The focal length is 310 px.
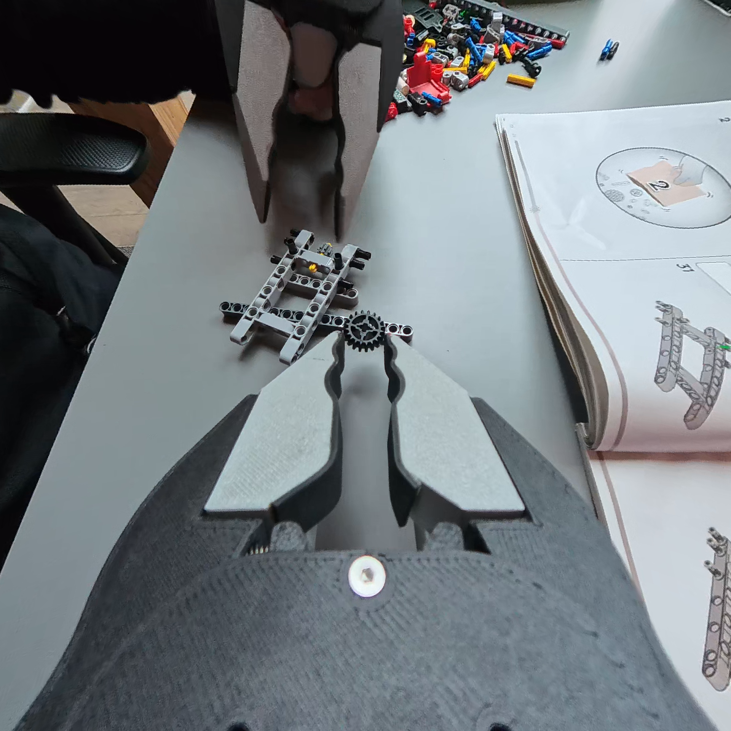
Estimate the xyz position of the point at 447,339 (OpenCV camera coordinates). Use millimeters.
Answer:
(48, -15, 179)

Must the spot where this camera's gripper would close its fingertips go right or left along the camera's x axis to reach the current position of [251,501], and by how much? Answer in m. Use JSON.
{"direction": "left", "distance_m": 0.024}

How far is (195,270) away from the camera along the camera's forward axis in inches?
8.31

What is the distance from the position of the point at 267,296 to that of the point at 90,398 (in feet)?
0.390

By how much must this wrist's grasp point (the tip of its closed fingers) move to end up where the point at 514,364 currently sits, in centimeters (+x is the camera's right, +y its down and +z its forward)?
(8.3, 1.4, 1.7)

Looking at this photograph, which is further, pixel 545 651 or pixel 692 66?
pixel 692 66

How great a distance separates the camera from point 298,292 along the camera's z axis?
0.199m

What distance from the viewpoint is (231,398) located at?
17.3 centimetres

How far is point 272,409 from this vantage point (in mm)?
90

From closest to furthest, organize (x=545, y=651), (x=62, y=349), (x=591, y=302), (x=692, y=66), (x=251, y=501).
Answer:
1. (x=545, y=651)
2. (x=251, y=501)
3. (x=591, y=302)
4. (x=62, y=349)
5. (x=692, y=66)

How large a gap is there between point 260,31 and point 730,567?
330 mm

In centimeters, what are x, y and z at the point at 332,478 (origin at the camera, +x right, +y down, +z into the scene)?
(-0.8, 2.7, 7.2)

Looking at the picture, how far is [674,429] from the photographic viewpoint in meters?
0.130

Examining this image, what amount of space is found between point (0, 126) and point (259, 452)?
489 millimetres

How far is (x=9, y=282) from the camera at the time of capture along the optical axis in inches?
7.65

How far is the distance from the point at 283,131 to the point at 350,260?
6.63 inches

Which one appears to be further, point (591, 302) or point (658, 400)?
point (591, 302)

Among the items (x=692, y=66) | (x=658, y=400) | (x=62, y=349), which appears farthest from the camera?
(x=692, y=66)

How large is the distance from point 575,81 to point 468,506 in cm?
37.5

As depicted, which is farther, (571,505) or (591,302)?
(591,302)

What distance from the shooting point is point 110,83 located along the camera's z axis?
0.877 ft

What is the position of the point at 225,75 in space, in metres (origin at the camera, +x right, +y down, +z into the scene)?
(-0.120, -0.249, 0.263)

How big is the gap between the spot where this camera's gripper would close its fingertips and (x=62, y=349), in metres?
0.210

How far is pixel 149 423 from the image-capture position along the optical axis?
0.170 metres

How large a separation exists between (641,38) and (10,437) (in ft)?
1.917

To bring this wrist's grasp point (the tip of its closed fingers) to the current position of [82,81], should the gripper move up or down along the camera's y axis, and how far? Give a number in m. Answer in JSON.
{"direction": "up", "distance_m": 0.230}

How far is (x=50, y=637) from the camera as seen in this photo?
13.4 centimetres
